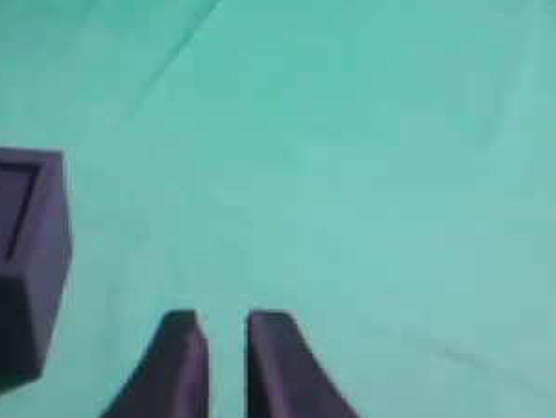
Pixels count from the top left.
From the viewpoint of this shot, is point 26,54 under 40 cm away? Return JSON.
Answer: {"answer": false}
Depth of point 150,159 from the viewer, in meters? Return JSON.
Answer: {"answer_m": 0.565}
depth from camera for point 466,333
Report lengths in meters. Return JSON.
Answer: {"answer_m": 0.496}
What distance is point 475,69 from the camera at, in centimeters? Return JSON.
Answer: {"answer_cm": 63.8}
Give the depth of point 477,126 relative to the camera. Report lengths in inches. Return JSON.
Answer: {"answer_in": 23.6}
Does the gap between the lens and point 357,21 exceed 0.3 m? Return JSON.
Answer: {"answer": true}
